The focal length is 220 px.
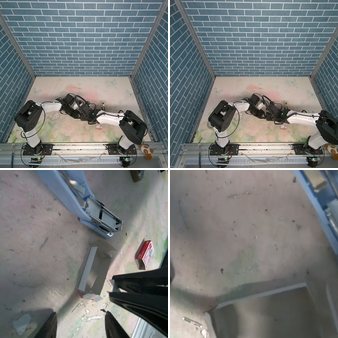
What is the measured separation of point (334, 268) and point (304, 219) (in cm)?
2.7

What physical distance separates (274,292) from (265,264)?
0.015 meters

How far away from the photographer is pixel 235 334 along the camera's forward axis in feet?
0.433

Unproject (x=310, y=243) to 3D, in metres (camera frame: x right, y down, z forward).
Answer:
(0.029, -0.005, 0.119)

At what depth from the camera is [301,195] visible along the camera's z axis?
11.7 centimetres

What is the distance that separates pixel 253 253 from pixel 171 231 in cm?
5.3

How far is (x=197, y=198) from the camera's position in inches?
5.05

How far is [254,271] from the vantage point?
126mm

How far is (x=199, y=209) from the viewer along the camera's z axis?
129mm

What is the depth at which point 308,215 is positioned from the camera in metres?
0.117

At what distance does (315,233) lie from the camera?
4.64 inches

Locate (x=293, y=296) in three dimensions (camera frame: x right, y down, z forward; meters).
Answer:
(0.020, 0.021, 0.123)

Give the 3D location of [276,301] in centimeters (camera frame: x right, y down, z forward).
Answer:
(1.2, 2.3, 12.5)

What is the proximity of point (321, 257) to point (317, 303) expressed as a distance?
2.2 centimetres

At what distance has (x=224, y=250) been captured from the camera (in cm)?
12.8

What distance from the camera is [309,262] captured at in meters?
0.120
